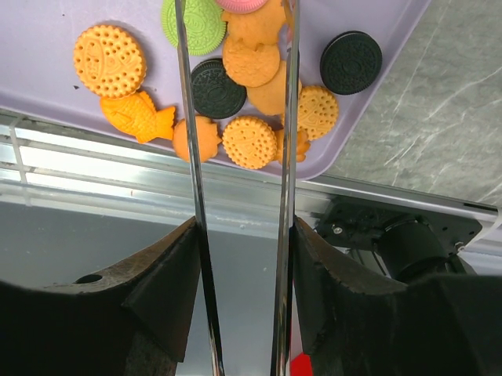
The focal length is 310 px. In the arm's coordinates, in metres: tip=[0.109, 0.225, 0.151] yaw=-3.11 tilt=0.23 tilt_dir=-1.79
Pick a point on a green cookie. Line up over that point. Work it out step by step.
Green cookie: pixel (206, 29)
Going straight down, the gripper lands at: (242, 115)
Offset right in the picture ≈ -0.023 m
Offset up in the picture ≈ 0.064 m
Picture right, in the arm's axes = (cos(yaw), sin(yaw)) = (cos(-3.11), sin(-3.11)) = (-1.000, -0.032)
Picture up, in the arm's axes = (-sin(yaw), cos(yaw)) = (0.032, -1.000)
Move = offset right × picture right + offset up × picture up = -0.023 × (-1.000, -0.032) + 0.064 × (0.032, -1.000) = (0.025, -0.063) m
Goal = tip + move = (0.109, 0.225) + (0.025, -0.063) = (0.134, 0.162) m
Length of the move = √(0.025² + (-0.063)²) = 0.068 m
Lined up before the move (within 0.02 m)? 0.068 ≥ 0.02, so no
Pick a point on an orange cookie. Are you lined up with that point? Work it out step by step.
Orange cookie: pixel (249, 142)
Going straight down, the gripper lands at: (242, 115)
Offset right in the picture ≈ 0.004 m
Offset up in the picture ≈ -0.022 m
Picture right, in the arm's axes = (cos(yaw), sin(yaw)) = (cos(-3.11), sin(-3.11)) = (-1.000, -0.032)
Picture up, in the arm's axes = (-sin(yaw), cos(yaw)) = (0.032, -1.000)
Move = offset right × picture right + offset up × picture up = 0.004 × (-1.000, -0.032) + (-0.022) × (0.032, -1.000) = (-0.005, 0.022) m
Goal = tip + move = (0.109, 0.225) + (-0.005, 0.022) = (0.104, 0.247) m
Length of the move = √((-0.005)² + 0.022²) = 0.023 m
Lined up (within 0.02 m)? 0.023 ≥ 0.02, so no
